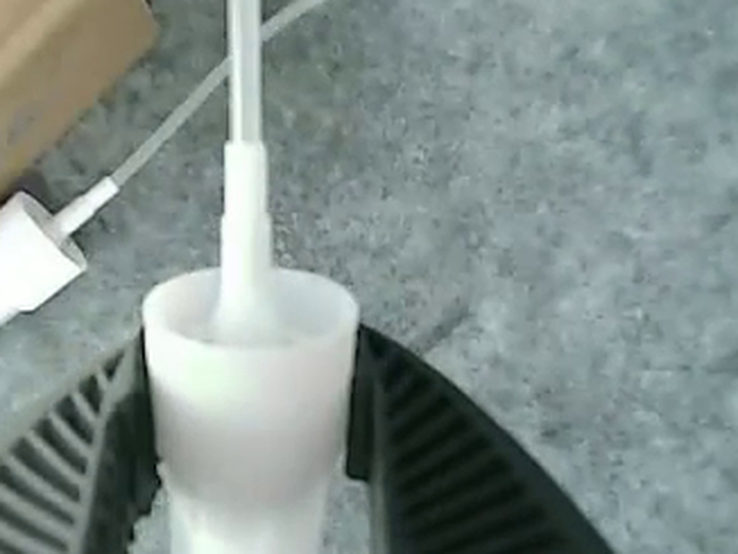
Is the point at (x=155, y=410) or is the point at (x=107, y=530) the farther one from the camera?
The point at (x=155, y=410)
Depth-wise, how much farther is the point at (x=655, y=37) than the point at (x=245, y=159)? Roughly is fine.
~12 cm
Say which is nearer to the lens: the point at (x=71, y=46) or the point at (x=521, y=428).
The point at (x=71, y=46)
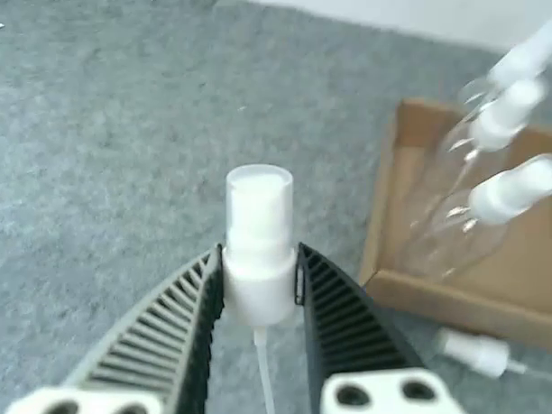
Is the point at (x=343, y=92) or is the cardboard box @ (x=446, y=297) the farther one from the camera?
The point at (x=343, y=92)
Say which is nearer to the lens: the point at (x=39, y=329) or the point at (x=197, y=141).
The point at (x=39, y=329)
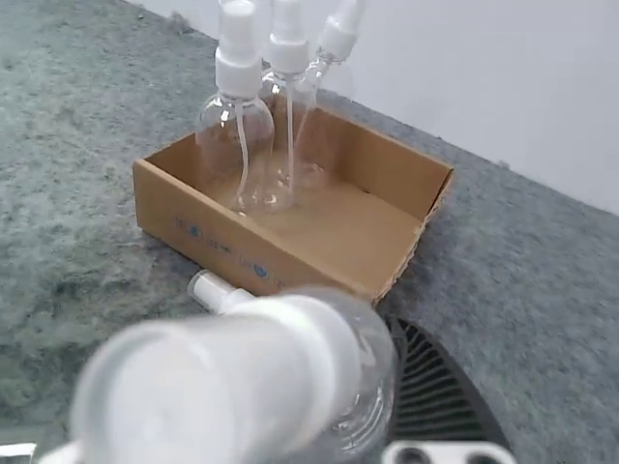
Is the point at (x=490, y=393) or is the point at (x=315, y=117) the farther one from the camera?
The point at (x=315, y=117)
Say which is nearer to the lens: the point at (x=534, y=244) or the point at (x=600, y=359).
The point at (x=600, y=359)
